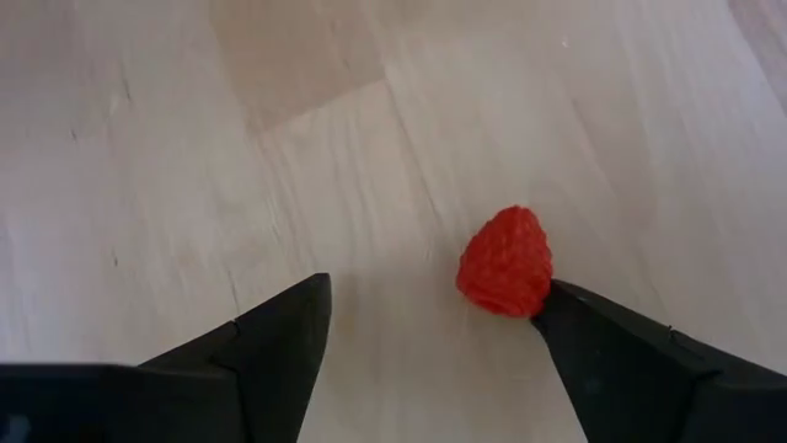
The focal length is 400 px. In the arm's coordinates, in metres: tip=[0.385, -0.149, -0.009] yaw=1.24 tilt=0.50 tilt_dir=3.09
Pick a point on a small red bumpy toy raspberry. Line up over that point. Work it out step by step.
Small red bumpy toy raspberry: pixel (504, 261)
Going straight down, the gripper lands at: (433, 295)
Offset right in the image ≈ 0.017 m
Offset up in the image ≈ 0.008 m
Image right, in the arm's axes = (cos(yaw), sin(yaw)) = (cos(1.24), sin(1.24)) = (0.325, 0.946)
Image up, in the arm's axes = (-sin(yaw), cos(yaw)) = (-0.946, 0.325)
Move = offset right × image right + offset up × image up = 0.017 × (0.325, 0.946) + 0.008 × (-0.946, 0.325) = (-0.002, 0.019) m
New position = tip + move = (0.385, -0.149) + (-0.002, 0.019) = (0.383, -0.130) m
Length of the move = √((-0.002)² + 0.019²) = 0.019 m
Lined up to begin with (within 0.02 m)? 0.019 < 0.02, so yes
